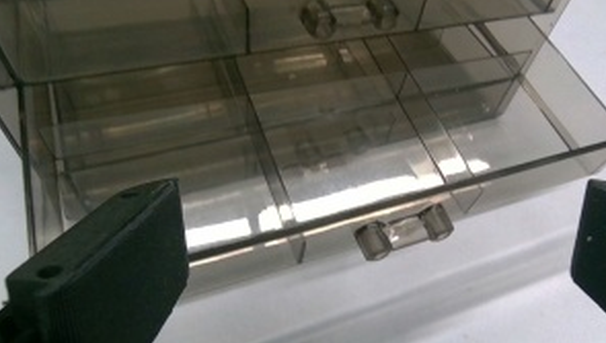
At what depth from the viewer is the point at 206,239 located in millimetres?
198

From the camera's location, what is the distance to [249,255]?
13.5cm

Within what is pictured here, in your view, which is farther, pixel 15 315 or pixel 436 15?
pixel 436 15

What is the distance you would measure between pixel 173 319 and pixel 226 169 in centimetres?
7.3

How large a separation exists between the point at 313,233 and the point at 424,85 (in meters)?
0.108

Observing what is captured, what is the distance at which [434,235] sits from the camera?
153mm

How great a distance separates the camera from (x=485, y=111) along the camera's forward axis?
0.249 meters

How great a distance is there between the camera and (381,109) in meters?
0.211

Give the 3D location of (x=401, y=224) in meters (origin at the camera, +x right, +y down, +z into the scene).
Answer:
(0.035, 0.019, 0.152)

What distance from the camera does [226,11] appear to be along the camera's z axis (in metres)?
0.151

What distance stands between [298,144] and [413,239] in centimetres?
7.7

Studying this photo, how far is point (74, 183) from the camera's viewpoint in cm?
18.4

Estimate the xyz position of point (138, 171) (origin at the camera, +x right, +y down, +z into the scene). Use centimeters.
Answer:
(-7.3, 0.0, 20.9)

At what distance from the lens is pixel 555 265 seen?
0.202m

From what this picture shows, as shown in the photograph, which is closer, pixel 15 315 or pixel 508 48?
pixel 15 315

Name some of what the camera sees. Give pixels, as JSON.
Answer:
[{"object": "clear bar handle", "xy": [403, 233]}]

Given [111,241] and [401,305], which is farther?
[401,305]

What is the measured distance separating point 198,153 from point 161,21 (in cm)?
8.3
